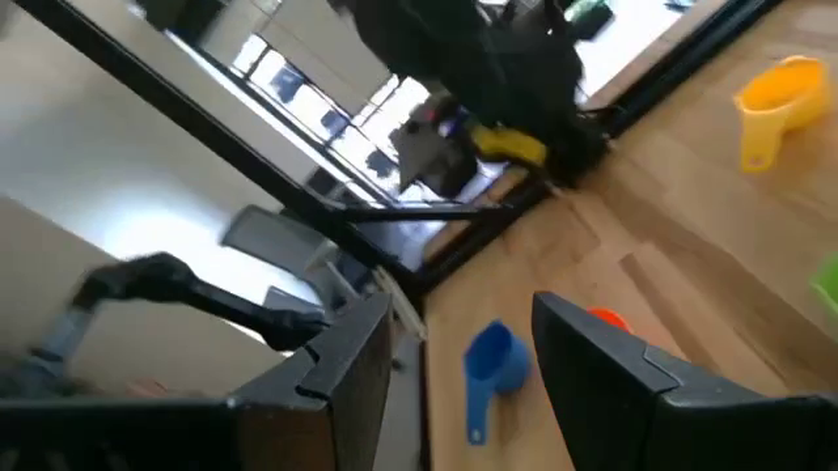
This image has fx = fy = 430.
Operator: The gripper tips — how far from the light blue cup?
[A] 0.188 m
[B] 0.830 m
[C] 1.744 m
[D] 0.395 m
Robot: D
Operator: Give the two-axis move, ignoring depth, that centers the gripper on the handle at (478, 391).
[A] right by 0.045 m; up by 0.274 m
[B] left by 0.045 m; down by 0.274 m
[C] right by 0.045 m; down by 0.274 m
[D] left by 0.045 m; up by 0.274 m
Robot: C
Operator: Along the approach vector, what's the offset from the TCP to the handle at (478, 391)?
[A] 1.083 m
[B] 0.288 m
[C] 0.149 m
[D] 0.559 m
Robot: B
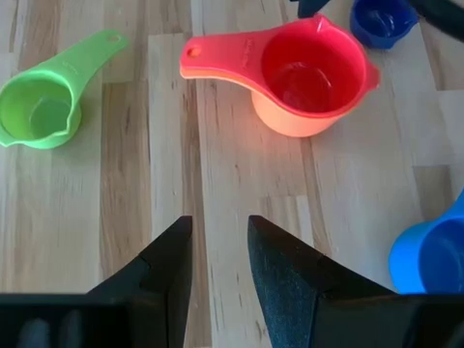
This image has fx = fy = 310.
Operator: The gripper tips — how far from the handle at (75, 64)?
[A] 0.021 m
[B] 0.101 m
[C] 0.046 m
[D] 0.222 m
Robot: D
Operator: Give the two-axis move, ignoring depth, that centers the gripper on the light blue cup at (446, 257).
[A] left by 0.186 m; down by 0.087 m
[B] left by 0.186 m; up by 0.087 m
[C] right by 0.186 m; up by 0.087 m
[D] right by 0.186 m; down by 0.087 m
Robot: D
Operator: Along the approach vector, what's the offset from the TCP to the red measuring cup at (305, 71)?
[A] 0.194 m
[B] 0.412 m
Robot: A
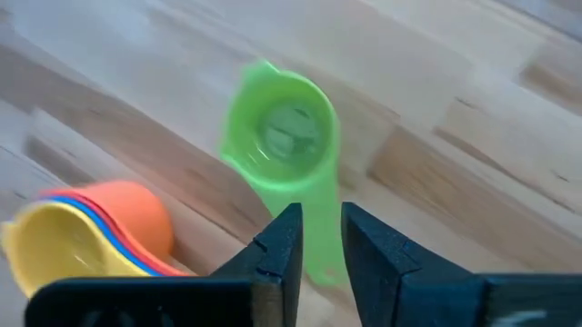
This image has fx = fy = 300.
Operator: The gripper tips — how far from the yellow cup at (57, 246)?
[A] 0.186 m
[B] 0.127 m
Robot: A
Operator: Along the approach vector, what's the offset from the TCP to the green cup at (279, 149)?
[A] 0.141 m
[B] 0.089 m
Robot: B
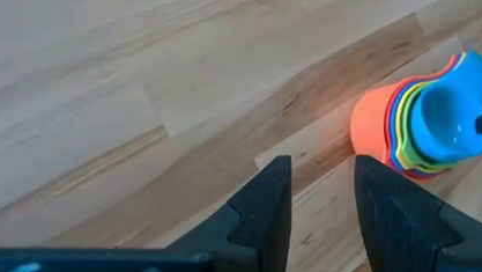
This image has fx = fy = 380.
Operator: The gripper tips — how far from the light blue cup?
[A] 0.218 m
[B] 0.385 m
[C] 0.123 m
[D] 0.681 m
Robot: A
